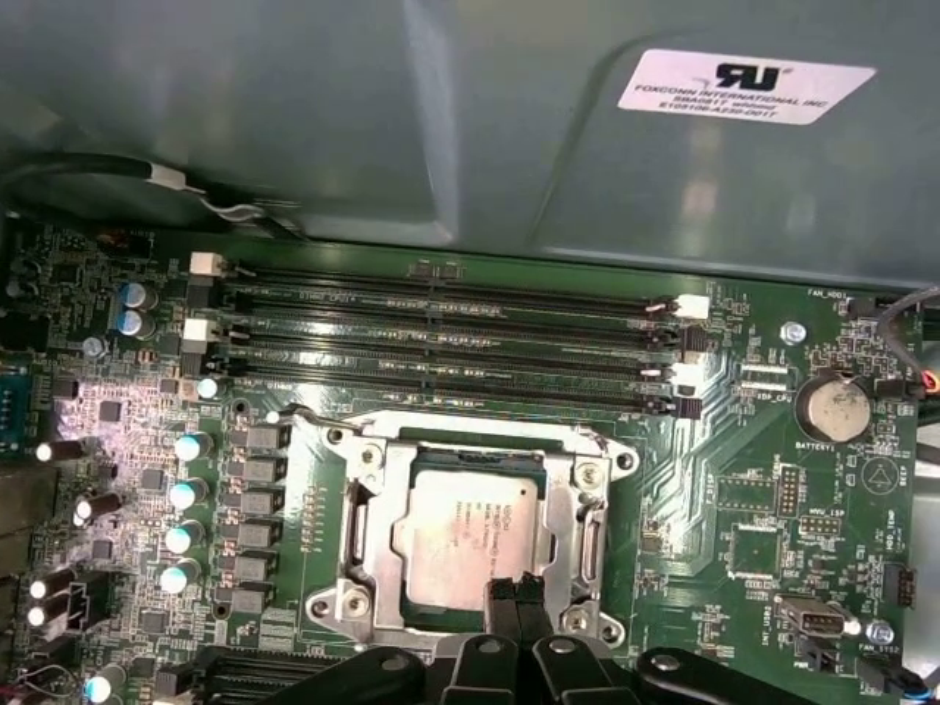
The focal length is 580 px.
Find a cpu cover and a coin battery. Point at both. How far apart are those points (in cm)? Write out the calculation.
Cpu cover: at (385, 514), depth: about 18.0 cm
Coin battery: at (829, 406), depth: about 18.3 cm
Gap across the image: about 14.4 cm
Depth gap = 18.3 - 18.0 = 0.3 cm
Straight-line distance = sqrt(gap across the image^2 + depth gap^2) = sqrt(14.4^2 + 0.3^2) = 14.4 cm
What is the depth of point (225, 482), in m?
0.188
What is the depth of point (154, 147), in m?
0.133
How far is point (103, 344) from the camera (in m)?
0.189
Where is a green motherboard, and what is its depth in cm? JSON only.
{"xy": [764, 485], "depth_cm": 18.8}
